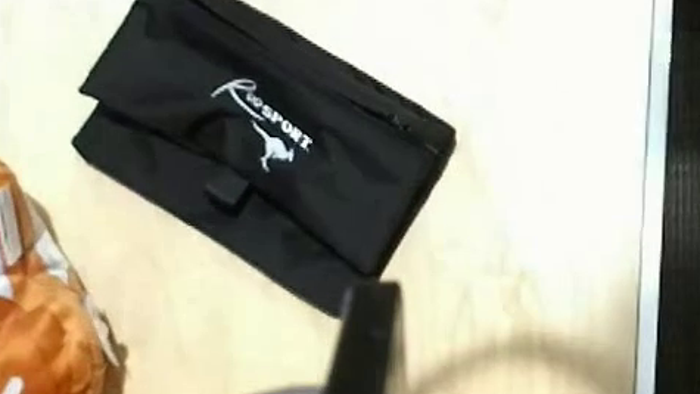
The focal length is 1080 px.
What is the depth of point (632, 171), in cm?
49.5
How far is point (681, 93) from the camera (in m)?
1.182
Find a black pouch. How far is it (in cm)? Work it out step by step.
Location: (240, 129)
Endpoints: (106, 48), (406, 230)
Apparent span = √((406 - 106)² + (230 - 48)²) = 351 px
True span ≈ 16.7 cm
Distance from the camera = focal length × true span / apparent span = 1080 × 16.7 / 351 = 51.4 cm
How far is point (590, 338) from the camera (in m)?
0.493
